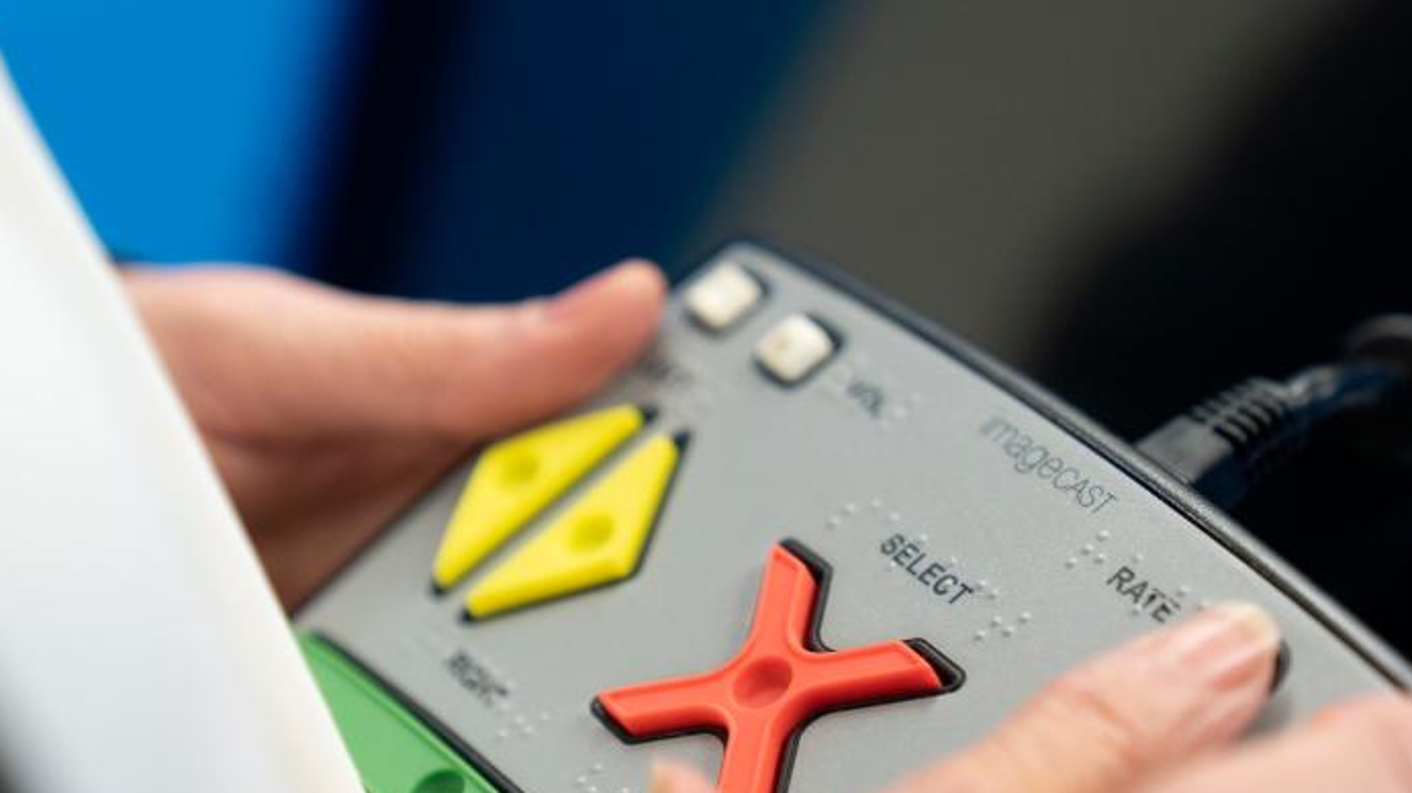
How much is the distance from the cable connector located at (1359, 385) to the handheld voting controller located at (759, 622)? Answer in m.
0.130
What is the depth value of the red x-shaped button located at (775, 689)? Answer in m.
0.448
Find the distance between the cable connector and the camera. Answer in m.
0.519
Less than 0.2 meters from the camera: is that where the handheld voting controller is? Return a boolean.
false
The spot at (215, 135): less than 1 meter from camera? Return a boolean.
true
